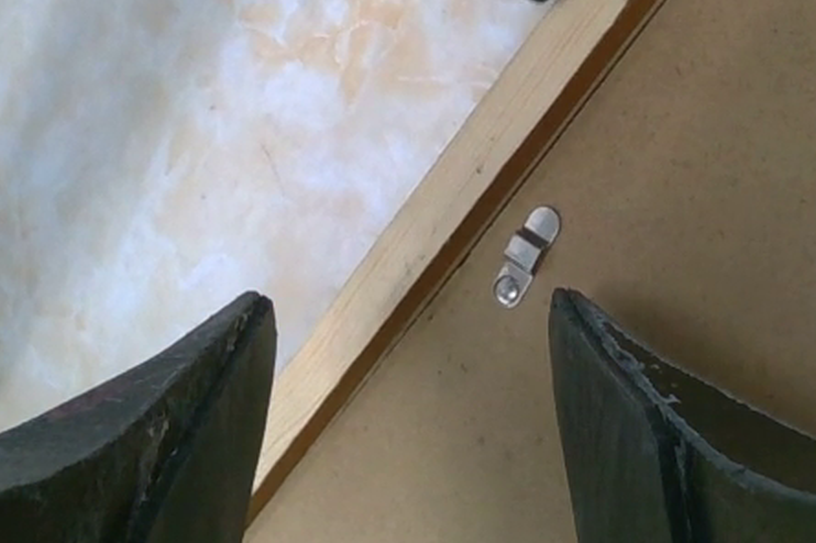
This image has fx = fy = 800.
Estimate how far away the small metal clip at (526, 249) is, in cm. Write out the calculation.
True size ≈ 2.3 cm
Edge pixels: (498, 301), (550, 208)
Size in the image = √((550 - 498)² + (301 - 208)²) = 107 px
Depth = focal length · true size / size in the image = 800 · 2.3 / 107 = 17.2 cm
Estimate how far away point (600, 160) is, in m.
0.163
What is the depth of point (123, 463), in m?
0.076
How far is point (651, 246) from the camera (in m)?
0.154
